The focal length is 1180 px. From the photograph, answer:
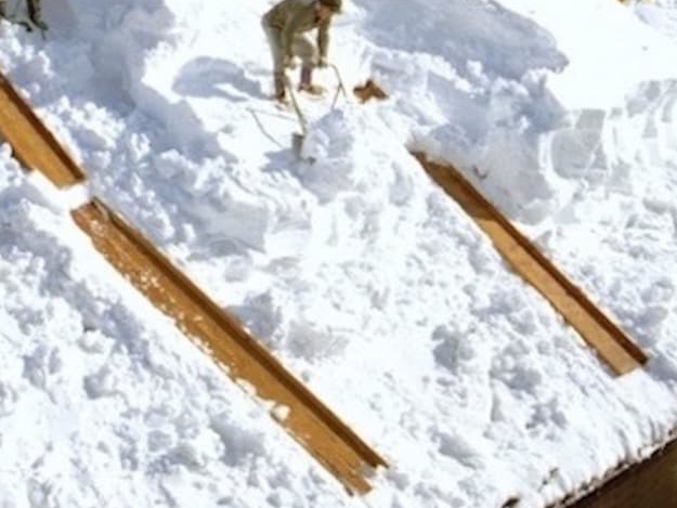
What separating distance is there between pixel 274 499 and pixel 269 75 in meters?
3.53

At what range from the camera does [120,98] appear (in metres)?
8.06

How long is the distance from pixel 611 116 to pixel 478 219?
147 centimetres

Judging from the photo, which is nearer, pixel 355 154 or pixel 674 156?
pixel 355 154

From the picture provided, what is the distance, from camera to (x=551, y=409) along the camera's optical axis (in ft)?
22.6

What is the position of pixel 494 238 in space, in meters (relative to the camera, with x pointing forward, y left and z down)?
(8.04, -1.06, -0.11)

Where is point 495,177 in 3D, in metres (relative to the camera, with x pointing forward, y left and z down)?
(8.38, -1.12, -0.55)

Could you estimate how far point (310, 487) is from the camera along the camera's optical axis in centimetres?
592

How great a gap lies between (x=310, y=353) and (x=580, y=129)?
9.76 ft

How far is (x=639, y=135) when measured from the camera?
30.1 feet

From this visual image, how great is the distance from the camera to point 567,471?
6521mm

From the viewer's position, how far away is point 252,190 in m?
7.38

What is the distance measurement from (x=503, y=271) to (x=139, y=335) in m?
2.56

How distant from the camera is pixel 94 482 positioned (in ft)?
18.6

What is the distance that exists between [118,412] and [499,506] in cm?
201

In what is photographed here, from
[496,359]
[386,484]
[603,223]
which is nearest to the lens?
[386,484]

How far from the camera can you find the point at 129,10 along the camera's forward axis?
839 centimetres

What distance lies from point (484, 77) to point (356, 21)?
116 cm

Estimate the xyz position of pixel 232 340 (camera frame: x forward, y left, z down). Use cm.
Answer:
(666, 59, 48)

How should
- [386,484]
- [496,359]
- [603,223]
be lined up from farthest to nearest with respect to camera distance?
[603,223]
[496,359]
[386,484]

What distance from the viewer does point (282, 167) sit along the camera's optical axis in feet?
25.1

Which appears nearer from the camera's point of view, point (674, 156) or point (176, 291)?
point (176, 291)

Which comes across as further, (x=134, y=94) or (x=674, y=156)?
(x=674, y=156)
